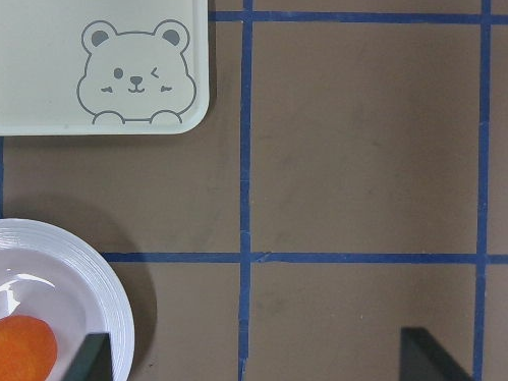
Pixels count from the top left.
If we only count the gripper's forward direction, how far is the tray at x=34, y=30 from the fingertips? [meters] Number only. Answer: 0.32
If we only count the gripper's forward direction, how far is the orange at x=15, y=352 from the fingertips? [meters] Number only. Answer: 0.24
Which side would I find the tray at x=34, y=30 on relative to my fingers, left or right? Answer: left
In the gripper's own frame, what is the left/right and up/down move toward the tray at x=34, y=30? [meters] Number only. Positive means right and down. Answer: (-0.19, -0.16)
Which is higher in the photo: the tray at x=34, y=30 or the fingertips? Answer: the tray at x=34, y=30
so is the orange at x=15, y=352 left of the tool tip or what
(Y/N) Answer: Y
